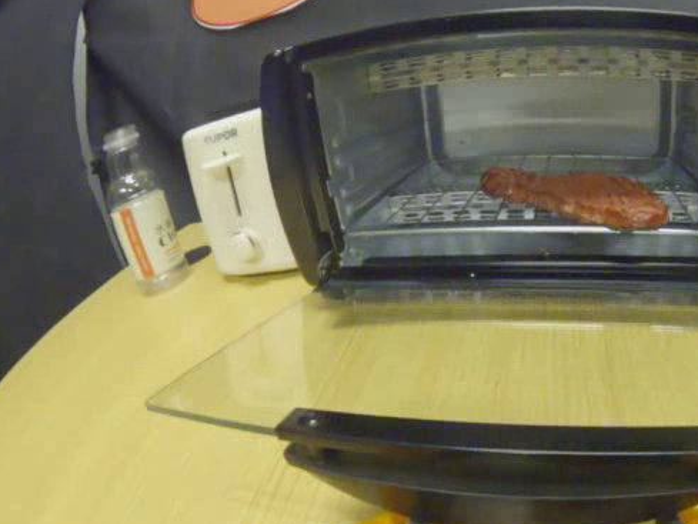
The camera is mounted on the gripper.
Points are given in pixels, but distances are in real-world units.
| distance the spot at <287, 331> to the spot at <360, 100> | 7.4 inches |
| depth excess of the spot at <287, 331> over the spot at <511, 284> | 2.4 inches |
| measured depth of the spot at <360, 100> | 12.5 inches |
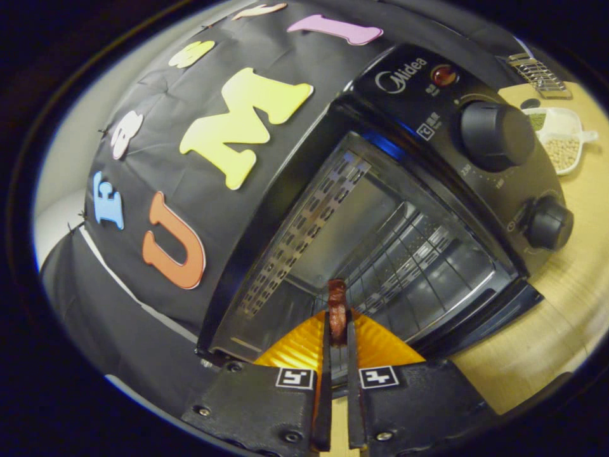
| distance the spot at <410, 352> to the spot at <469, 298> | 3.0 inches |
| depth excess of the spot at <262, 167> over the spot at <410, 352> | 15.3 inches |
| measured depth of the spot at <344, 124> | 2.8 inches |
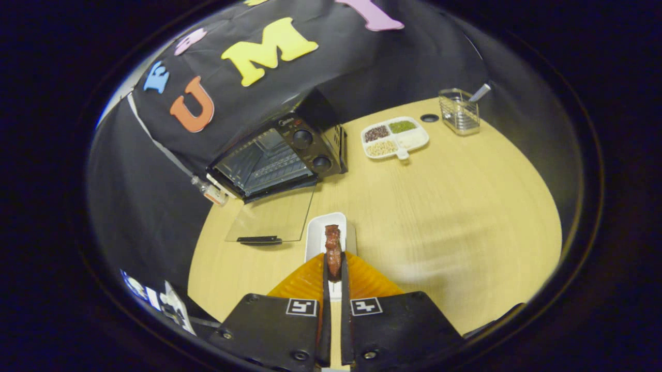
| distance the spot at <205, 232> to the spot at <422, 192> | 31.2 inches |
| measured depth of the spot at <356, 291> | 3.1 inches |
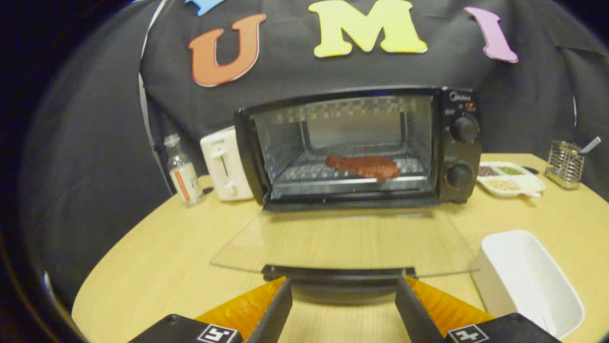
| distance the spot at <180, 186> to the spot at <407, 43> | 30.4 inches |
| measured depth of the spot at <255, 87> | 25.1 inches |
